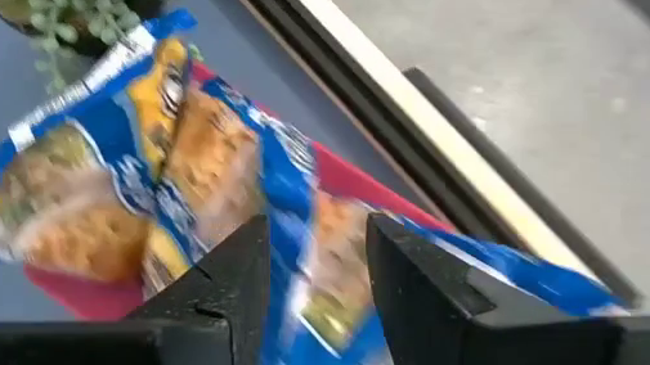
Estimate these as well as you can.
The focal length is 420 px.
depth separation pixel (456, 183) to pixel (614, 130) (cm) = 92.3
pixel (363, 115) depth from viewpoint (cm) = 25.9
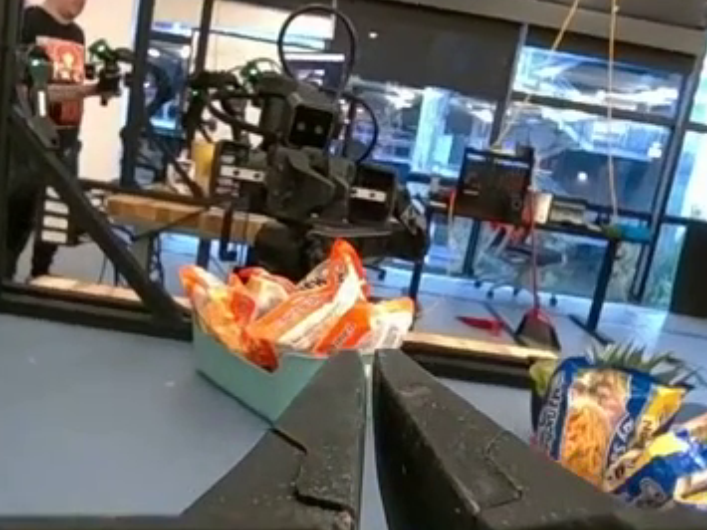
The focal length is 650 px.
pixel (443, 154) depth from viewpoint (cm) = 441.9
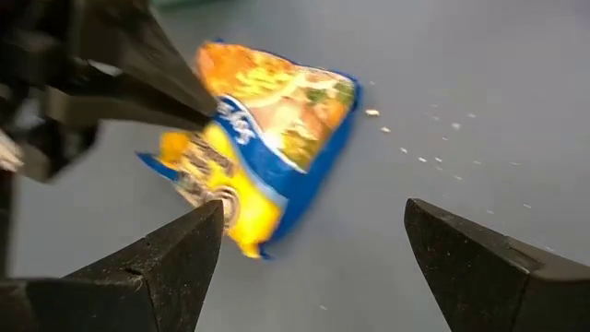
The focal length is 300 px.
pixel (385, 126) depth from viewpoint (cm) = 16.3
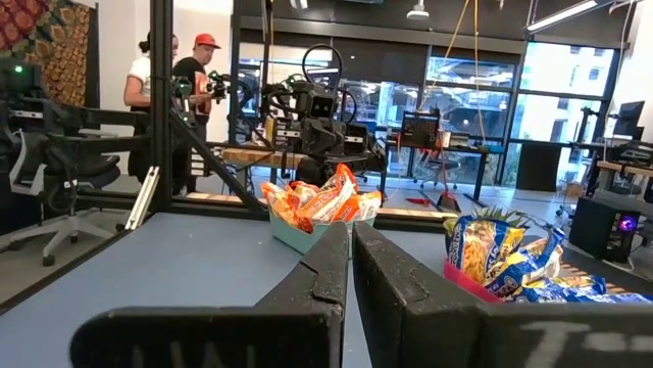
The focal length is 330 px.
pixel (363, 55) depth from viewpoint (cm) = 423.7
